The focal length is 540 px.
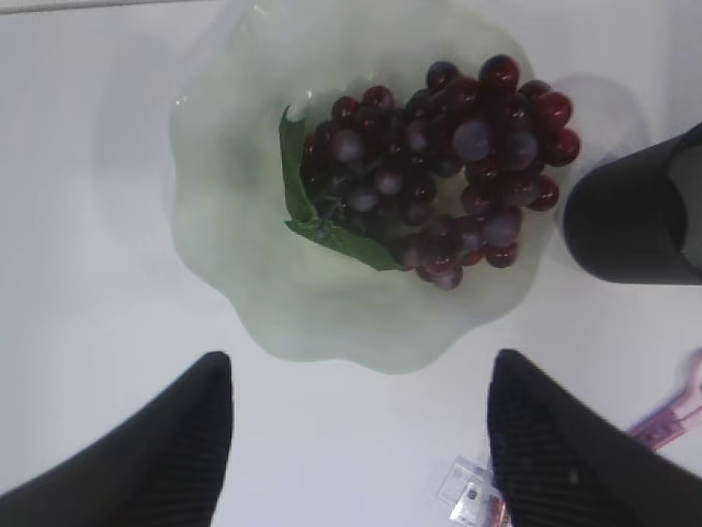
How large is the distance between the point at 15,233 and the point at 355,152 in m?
0.219

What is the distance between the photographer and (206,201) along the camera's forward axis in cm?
30.1

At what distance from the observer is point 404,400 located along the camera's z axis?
0.344 m

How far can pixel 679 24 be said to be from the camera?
366 millimetres

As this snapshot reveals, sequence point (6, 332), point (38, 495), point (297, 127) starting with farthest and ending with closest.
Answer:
point (6, 332), point (297, 127), point (38, 495)

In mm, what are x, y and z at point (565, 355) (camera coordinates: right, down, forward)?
(138, 71, 352)

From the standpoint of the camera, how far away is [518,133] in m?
0.249

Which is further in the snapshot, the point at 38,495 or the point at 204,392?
the point at 204,392

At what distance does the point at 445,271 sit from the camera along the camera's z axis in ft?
0.952

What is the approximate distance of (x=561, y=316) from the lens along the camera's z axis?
0.353 meters

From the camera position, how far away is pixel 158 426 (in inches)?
3.38

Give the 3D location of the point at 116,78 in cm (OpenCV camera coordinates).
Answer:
(-14.9, -10.6, 34.5)

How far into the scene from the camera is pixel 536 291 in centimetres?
35.3

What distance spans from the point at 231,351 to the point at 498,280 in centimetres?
16.9

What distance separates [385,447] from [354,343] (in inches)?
3.55

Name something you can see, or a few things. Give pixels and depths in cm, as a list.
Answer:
- pale green plate (253,220): 33.3 cm
- white worktop (77,276): 33.8 cm
- green leaf (319,214): 29.9 cm
- pink-and-purple handle (669,417): 35.0 cm
- black round pen holder (642,214): 27.0 cm

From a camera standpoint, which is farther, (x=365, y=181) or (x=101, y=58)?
(x=101, y=58)

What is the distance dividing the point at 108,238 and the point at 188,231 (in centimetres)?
8.1
